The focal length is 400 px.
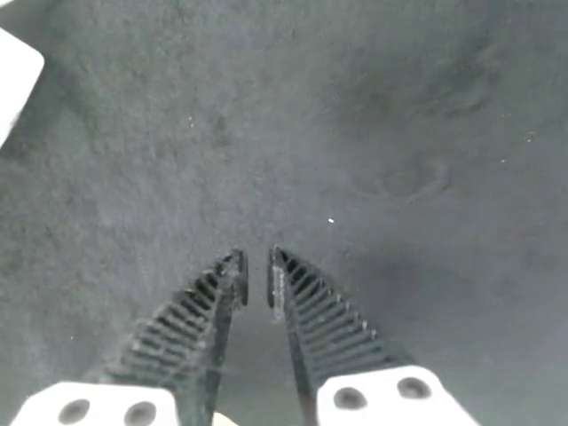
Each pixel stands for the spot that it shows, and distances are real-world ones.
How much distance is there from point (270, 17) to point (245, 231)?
3.70 inches

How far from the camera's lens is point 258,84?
6.81 inches

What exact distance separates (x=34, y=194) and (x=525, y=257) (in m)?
0.24

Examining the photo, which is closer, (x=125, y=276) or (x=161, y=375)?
(x=161, y=375)

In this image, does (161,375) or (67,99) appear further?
(67,99)

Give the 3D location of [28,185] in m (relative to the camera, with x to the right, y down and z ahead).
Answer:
(-0.112, -0.009, 0.181)

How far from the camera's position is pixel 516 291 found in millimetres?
208

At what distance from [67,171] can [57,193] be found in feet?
0.04

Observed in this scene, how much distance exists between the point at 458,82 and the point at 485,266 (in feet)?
0.30

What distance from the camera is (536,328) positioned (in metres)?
0.21

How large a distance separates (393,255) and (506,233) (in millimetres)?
56

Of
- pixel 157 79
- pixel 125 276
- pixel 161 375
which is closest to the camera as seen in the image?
pixel 161 375

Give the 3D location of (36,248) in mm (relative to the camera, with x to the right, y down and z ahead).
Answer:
(-113, 19, 190)

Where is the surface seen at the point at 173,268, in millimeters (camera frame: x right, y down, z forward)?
(-51, 30, 196)

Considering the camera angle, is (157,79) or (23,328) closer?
(157,79)

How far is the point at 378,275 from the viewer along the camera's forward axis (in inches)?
7.95

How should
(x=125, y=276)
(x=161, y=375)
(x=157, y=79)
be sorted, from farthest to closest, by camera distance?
(x=125, y=276), (x=157, y=79), (x=161, y=375)

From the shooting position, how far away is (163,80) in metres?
0.17

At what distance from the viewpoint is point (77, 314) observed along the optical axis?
20.1cm

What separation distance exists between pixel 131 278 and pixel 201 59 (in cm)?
10.8

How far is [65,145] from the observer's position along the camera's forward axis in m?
0.18

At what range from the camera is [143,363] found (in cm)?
8.4

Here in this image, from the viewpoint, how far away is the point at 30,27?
163 millimetres
